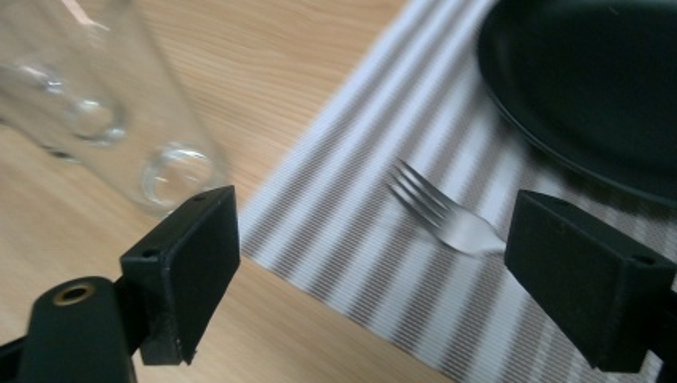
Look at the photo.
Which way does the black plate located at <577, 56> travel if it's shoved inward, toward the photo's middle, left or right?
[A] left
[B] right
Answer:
A
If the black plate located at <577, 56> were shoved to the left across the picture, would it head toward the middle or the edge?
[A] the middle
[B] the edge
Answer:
A
